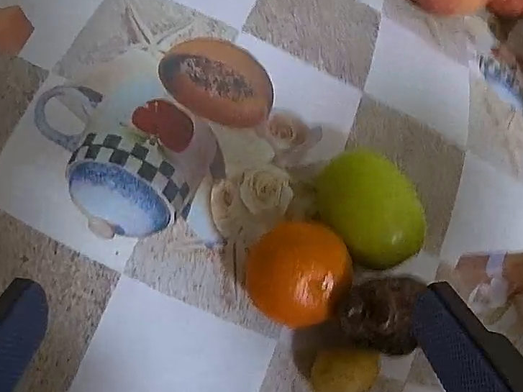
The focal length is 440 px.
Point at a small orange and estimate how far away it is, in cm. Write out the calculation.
Location: (297, 280)
Edge pixels: (246, 275), (351, 275)
Size in the image = 351 - 246 = 105 px
True size ≈ 3.7 cm
Distance from the camera = focal length · true size / size in the image = 440 · 3.7 / 105 = 15.5 cm
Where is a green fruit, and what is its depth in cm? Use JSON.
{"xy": [369, 203], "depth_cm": 15.5}
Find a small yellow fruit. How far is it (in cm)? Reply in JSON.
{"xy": [345, 375], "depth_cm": 14.0}
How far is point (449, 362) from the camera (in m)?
0.08
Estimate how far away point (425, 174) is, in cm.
20.0
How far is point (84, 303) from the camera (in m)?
0.15
